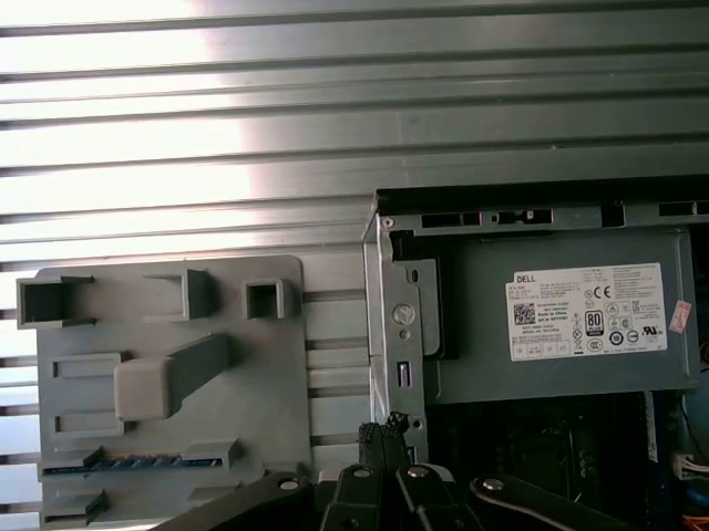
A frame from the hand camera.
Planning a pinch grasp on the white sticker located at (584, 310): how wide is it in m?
0.042 m.
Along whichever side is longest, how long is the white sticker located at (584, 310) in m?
0.077 m.
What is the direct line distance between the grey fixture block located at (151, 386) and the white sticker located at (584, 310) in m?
0.217 m.
